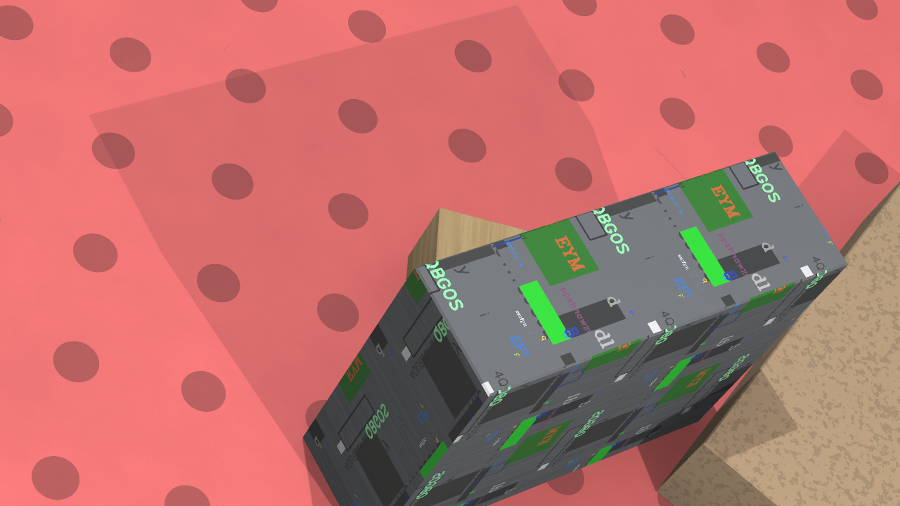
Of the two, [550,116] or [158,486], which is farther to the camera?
[550,116]

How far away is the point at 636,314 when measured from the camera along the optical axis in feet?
2.902

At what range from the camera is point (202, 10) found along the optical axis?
42.39 inches

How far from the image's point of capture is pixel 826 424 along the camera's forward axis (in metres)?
1.014

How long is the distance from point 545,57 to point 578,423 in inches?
10.25

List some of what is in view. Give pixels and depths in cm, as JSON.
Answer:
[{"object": "box", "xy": [571, 341], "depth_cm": 86.7}]

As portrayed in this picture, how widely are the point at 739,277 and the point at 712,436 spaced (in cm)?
10.3

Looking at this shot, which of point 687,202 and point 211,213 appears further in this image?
point 211,213

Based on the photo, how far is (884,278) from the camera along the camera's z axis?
1073 millimetres

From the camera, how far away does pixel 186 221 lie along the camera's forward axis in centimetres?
101.0

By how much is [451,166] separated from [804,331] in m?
0.185

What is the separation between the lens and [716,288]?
90.6 centimetres

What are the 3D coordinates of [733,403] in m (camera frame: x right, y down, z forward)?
(0.126, 0.067, 1.003)

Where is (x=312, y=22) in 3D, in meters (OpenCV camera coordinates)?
(-0.067, -0.112, 1.097)

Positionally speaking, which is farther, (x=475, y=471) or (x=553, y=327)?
(x=475, y=471)

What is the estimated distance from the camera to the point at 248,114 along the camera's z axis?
3.459 feet

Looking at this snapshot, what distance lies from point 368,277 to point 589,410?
0.480 ft

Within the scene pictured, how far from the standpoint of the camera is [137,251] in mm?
993
